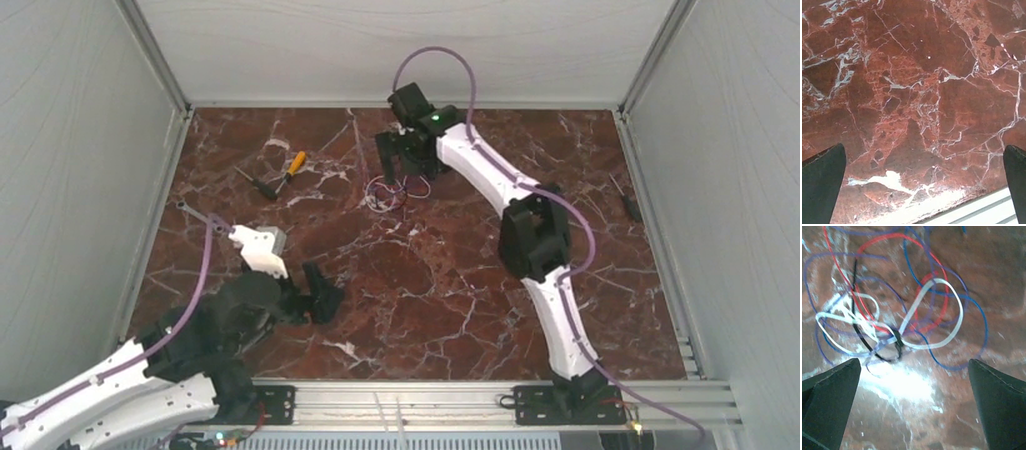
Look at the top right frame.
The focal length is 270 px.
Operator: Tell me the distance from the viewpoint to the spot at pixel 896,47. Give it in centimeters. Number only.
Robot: 34.7
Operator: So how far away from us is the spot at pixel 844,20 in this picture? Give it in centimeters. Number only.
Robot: 32.3
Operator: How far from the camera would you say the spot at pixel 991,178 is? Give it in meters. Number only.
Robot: 0.381
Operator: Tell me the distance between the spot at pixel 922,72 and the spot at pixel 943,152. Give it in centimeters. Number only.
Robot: 11.2
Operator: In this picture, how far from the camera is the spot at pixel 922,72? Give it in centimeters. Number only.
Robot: 35.8
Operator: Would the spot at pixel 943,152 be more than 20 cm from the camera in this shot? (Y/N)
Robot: Y
